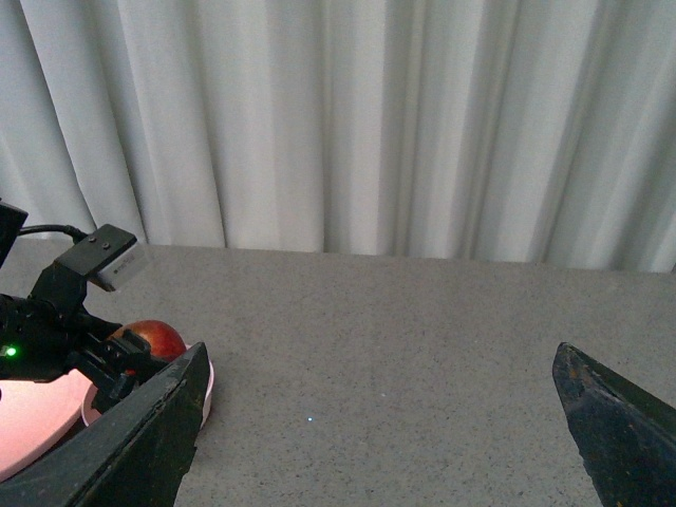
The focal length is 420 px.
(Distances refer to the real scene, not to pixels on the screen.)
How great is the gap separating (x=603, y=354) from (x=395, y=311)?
263 millimetres

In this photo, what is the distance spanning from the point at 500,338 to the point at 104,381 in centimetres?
44.6

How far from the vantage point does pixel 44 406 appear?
43.9cm

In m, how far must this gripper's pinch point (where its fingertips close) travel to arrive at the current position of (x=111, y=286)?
0.280

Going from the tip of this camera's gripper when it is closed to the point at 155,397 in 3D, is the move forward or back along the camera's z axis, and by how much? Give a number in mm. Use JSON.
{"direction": "back", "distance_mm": 23}

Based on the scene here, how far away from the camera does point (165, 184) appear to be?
2.206 feet

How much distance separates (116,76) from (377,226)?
0.459 meters

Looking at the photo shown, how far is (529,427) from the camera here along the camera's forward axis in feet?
1.385

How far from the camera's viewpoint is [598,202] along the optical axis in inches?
26.38

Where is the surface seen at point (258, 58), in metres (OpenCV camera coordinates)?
(-0.110, -0.275, 0.576)

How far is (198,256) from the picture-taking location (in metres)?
0.720

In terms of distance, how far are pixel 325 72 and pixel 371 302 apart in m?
0.339

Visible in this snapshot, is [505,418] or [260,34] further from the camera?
[260,34]

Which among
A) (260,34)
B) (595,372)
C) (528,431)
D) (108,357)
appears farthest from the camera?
(260,34)

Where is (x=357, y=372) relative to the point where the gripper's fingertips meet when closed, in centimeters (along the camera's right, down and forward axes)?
(1.4, 10.9, 38.5)

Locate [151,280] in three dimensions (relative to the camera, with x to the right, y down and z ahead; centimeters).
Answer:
(-29.2, 3.4, 65.5)

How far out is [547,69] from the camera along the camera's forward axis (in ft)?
1.905

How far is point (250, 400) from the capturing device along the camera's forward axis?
1.473ft

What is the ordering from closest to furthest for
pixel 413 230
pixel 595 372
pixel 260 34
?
pixel 595 372
pixel 260 34
pixel 413 230

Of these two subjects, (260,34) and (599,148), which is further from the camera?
(599,148)

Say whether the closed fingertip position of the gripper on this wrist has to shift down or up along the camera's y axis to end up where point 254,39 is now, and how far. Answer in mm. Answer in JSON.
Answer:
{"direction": "up", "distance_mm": 318}

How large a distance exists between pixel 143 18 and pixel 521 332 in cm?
64.3

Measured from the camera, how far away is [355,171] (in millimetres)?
673

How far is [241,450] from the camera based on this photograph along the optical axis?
0.398 metres

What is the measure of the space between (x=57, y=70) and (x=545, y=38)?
2.217ft

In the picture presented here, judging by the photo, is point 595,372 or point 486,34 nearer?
point 595,372

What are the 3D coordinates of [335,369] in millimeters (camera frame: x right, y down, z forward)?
(-4, 129, 491)
